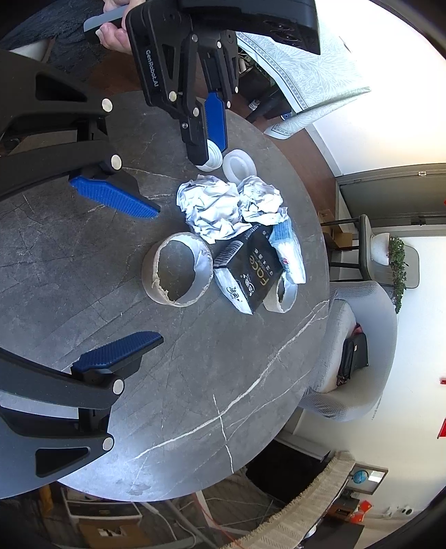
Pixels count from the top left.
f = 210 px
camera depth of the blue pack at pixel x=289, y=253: 18.1cm
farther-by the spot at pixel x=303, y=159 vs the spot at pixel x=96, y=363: 135.0cm
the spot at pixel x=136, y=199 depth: 9.0cm
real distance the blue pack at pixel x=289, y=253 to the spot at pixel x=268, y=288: 3.8cm
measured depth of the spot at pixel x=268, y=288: 19.4cm
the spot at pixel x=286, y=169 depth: 26.3cm
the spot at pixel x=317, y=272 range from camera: 31.7cm
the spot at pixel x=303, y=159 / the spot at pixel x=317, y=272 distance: 154.0cm
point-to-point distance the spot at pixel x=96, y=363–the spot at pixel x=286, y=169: 30.8cm
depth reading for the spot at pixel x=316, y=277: 31.4cm
